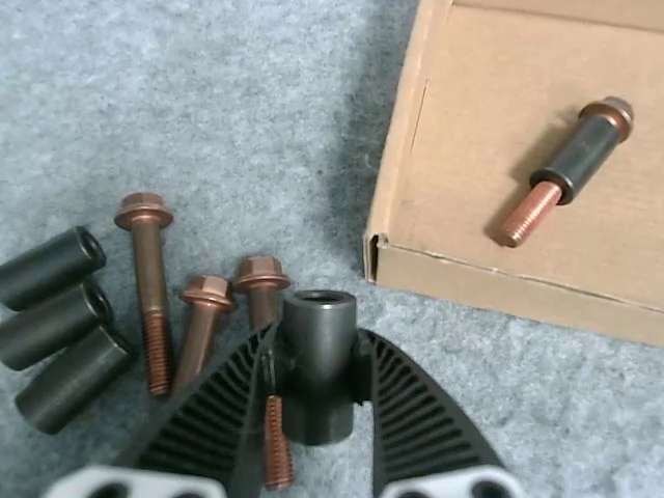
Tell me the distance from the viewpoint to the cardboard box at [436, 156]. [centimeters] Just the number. 19.0
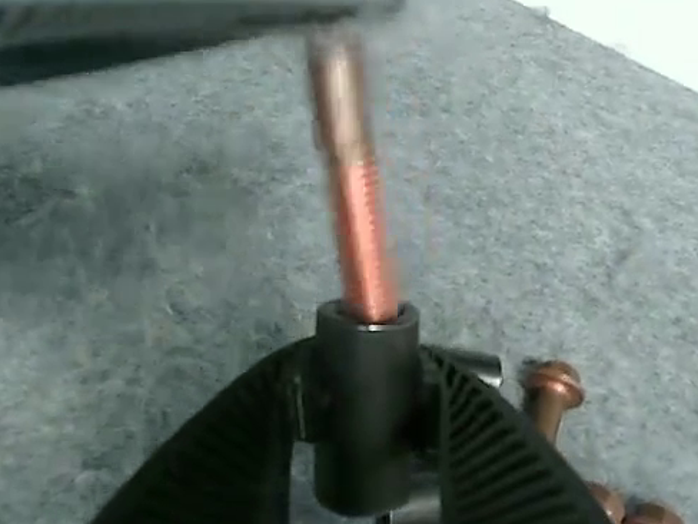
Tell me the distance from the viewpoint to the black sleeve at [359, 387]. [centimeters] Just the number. 11.1
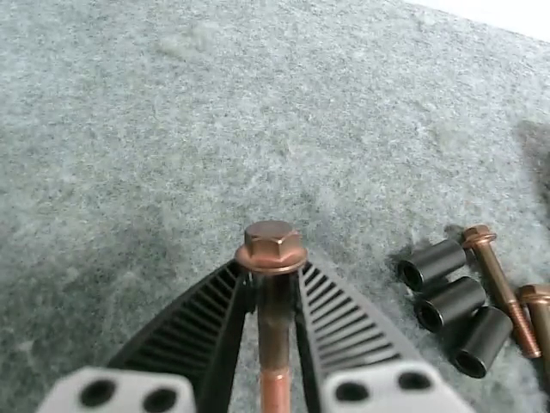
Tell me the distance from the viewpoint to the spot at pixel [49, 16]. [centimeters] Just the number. 26.7
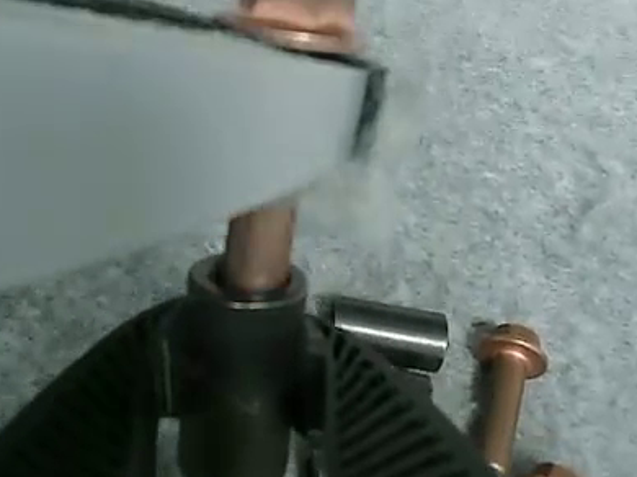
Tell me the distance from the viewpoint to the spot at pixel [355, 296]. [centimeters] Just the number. 23.9
